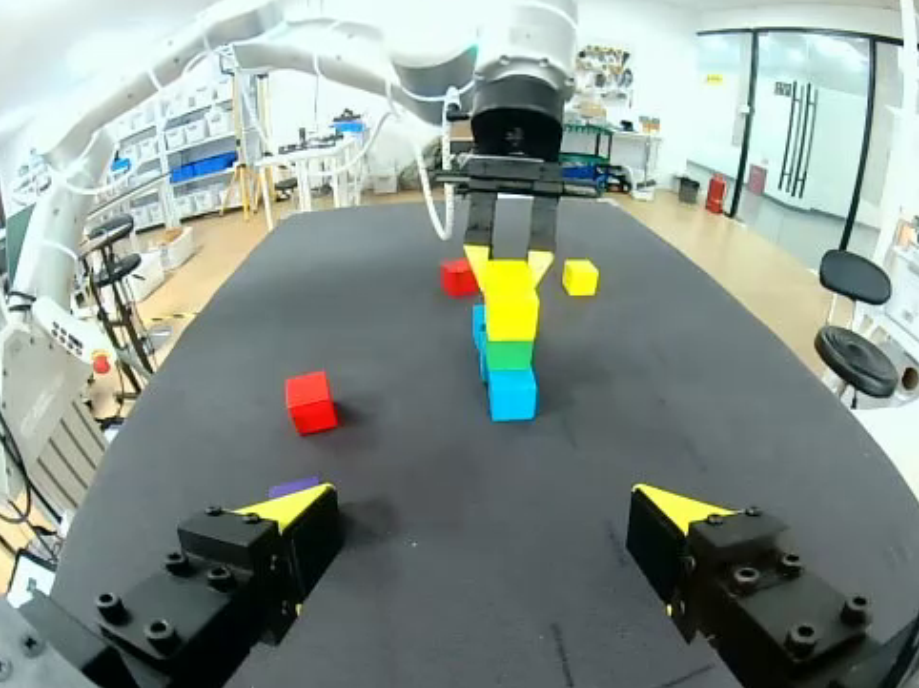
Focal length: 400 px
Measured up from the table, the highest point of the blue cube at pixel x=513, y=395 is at 33 millimeters.
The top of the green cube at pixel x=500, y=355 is 55 millimeters above the table.
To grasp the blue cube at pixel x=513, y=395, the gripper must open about 32 millimeters.
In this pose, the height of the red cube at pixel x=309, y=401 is 31 millimeters.
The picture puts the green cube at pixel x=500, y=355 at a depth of 265 millimeters.
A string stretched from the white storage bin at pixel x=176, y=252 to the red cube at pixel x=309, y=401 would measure 3352 millimeters.
